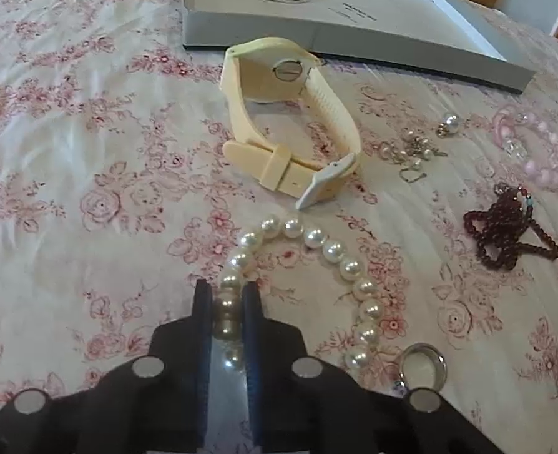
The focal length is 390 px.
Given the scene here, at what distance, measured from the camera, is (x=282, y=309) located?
0.135 metres

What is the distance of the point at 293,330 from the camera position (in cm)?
10.2

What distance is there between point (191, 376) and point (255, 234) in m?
0.076

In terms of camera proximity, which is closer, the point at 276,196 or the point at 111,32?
the point at 276,196

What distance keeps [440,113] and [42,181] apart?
0.768ft

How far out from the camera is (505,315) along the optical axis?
153 millimetres

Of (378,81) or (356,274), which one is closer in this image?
(356,274)

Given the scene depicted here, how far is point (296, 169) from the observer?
148 mm

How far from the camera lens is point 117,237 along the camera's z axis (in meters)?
0.136

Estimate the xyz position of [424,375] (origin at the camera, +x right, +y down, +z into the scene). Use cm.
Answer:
(5.6, 5.6, 13.0)

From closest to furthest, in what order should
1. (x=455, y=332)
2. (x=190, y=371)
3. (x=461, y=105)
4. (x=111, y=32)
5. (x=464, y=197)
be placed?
(x=190, y=371) < (x=455, y=332) < (x=464, y=197) < (x=111, y=32) < (x=461, y=105)

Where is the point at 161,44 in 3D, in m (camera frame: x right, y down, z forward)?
(-0.072, -0.114, 0.213)

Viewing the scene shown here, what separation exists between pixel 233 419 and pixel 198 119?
13.6 cm

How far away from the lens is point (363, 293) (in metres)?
0.145

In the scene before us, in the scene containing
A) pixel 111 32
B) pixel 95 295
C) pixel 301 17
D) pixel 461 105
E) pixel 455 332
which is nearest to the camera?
pixel 95 295

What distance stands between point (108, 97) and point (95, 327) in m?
0.122

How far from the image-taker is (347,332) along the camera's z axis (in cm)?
13.5

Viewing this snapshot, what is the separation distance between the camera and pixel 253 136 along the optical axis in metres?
0.149

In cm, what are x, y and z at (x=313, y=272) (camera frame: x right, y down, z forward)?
(1.3, 1.7, 14.6)

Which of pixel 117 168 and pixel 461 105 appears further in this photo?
pixel 461 105

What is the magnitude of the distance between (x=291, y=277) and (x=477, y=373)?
89 millimetres

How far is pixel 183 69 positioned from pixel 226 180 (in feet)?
0.284

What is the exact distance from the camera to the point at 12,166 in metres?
0.141
